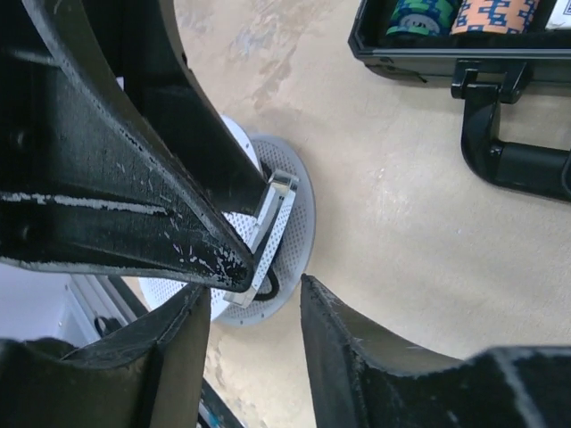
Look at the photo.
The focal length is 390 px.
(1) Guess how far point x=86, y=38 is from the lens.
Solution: Roughly 3.9 in
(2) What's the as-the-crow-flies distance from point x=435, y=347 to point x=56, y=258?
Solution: Roughly 9.1 in
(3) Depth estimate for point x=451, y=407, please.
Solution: Roughly 1.6 in
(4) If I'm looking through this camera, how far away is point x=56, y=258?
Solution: Roughly 4.6 in
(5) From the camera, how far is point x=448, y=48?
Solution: Roughly 9.0 in
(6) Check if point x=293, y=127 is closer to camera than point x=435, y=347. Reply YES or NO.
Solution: NO
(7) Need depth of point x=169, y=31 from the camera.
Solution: Roughly 6.2 in
